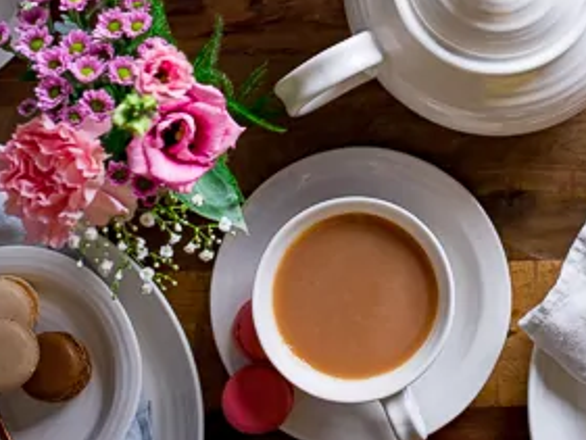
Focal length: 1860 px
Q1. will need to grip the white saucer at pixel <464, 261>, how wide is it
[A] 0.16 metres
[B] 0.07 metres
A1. [A] 0.16 metres

